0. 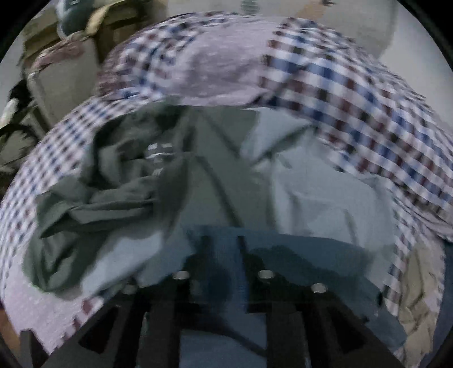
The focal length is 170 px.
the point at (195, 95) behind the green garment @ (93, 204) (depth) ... 16.5 cm
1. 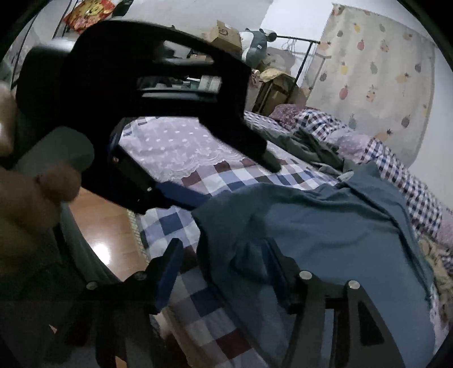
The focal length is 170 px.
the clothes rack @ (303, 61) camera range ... 113.4 cm
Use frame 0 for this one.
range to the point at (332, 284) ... 11.8 cm
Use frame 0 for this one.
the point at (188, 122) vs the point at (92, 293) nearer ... The point at (92, 293)
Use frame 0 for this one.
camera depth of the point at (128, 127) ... 28.3 cm
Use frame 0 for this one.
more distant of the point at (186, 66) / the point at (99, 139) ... The point at (186, 66)
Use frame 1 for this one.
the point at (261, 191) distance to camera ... 19.3 cm
